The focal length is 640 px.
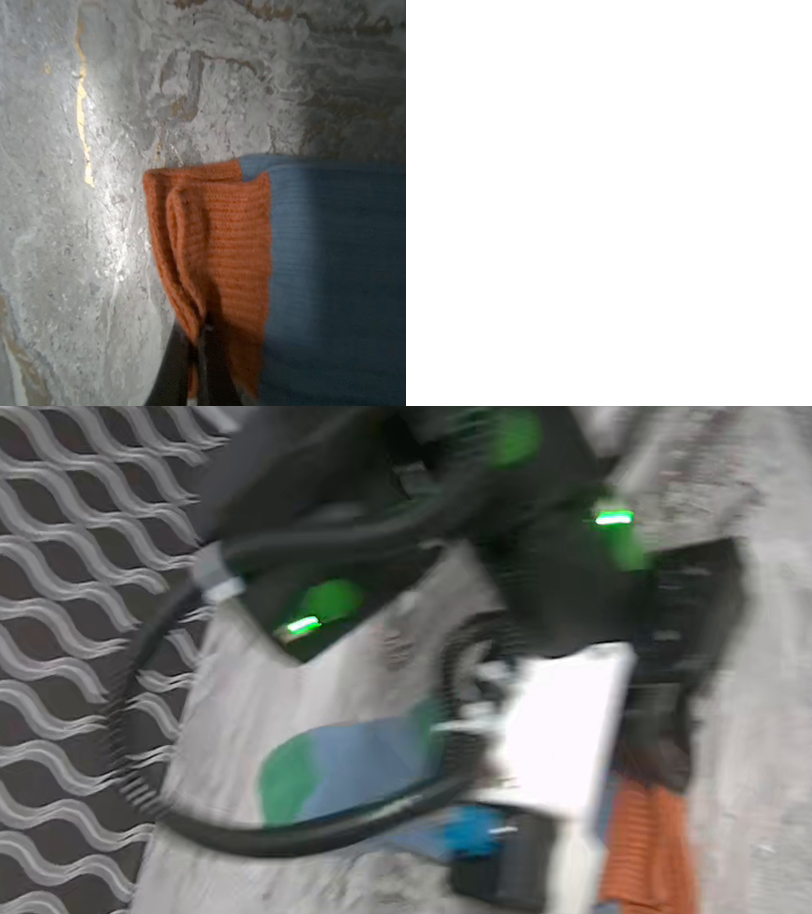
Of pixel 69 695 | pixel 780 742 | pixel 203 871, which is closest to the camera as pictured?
pixel 780 742

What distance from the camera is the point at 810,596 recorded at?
30.0 cm

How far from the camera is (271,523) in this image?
21.4 cm

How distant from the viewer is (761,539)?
12.98 inches

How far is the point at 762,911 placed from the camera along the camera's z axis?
0.254 m

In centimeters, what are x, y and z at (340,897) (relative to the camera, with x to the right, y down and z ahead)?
(-4.4, 15.0, 42.1)

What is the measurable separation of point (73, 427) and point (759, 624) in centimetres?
68.5

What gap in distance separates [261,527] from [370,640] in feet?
1.004

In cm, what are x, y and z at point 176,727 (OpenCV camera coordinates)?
(-25.2, 7.2, 71.3)

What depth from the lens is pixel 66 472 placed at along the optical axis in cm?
69.6

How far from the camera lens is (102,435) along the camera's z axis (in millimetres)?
732

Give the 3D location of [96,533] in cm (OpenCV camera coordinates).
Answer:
(-32.3, -11.9, 70.3)

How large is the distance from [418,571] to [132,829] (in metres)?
0.549

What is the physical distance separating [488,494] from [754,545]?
19.7cm

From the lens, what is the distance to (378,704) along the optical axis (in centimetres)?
47.9

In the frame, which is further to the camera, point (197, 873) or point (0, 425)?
point (0, 425)

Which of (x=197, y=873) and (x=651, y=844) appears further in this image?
(x=197, y=873)

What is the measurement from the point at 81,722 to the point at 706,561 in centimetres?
60.1

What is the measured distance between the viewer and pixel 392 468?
0.711 feet

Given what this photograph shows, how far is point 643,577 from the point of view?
23.6cm

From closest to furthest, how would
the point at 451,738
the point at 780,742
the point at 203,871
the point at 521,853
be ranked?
the point at 521,853
the point at 451,738
the point at 780,742
the point at 203,871

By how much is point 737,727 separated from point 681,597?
0.324 ft

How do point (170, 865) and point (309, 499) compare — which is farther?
point (170, 865)
